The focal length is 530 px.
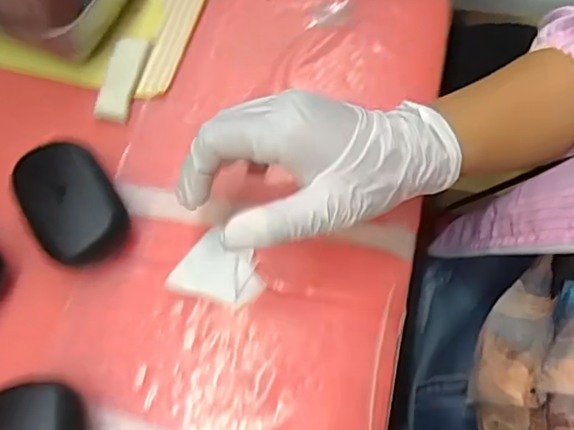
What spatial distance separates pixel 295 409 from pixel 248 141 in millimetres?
153

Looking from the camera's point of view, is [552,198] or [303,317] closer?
[552,198]

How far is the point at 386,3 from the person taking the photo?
0.422m

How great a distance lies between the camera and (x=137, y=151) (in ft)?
1.215

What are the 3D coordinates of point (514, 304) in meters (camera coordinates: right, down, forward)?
(0.130, 0.052, 0.304)

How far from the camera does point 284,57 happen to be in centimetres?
40.6

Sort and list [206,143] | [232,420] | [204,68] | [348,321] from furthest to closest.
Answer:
[204,68] > [348,321] > [232,420] > [206,143]

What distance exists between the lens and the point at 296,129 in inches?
10.38

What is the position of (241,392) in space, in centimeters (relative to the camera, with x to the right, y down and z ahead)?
(-2.6, 10.2, 30.0)

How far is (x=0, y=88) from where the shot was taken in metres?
0.386

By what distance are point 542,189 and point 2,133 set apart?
1.150 ft

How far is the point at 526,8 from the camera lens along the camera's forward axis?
35.57 inches

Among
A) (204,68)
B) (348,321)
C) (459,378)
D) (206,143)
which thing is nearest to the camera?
(206,143)

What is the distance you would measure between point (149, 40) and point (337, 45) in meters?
0.142

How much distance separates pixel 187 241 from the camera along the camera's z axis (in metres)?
0.341

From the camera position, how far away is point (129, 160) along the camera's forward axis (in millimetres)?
366

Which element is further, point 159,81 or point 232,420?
point 159,81

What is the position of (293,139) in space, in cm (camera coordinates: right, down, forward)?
(0.3, -3.7, 26.4)

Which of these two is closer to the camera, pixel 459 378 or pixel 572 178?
pixel 572 178

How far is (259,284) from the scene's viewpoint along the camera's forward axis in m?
0.326

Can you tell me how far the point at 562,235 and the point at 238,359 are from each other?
185 mm

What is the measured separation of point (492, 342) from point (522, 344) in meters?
0.019

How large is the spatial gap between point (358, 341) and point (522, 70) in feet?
0.633
